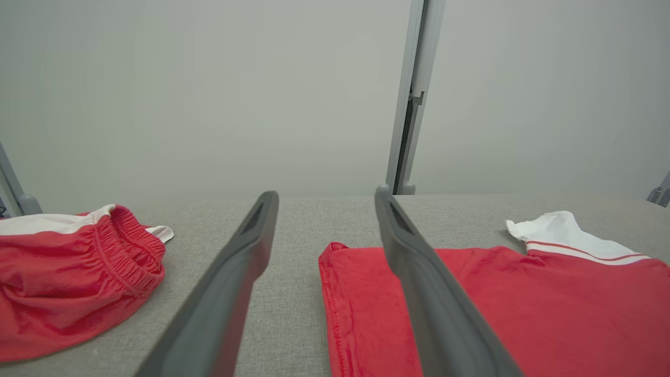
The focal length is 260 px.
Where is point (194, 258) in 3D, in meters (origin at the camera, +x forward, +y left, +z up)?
(0.284, 0.156, -0.086)

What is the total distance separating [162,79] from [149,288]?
533mm

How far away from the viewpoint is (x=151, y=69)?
0.561m

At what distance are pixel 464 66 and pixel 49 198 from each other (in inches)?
45.69

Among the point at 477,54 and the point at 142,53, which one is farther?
the point at 477,54

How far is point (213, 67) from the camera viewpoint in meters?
0.576

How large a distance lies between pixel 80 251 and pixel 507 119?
2.999 feet

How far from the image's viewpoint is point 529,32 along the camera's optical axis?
0.622 m

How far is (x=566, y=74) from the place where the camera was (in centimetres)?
67.4

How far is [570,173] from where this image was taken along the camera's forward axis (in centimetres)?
81.8

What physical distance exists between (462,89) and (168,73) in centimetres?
72.6

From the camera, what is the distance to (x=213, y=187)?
0.701m

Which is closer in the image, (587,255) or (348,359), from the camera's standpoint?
(348,359)

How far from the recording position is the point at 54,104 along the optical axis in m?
0.561

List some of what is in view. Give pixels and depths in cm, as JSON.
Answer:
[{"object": "shirt", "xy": [524, 293], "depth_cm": 24.9}]

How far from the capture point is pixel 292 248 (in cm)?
30.3

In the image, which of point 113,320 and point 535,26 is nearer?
point 113,320

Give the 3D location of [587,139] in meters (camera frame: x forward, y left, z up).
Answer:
(0.766, -0.796, 0.135)
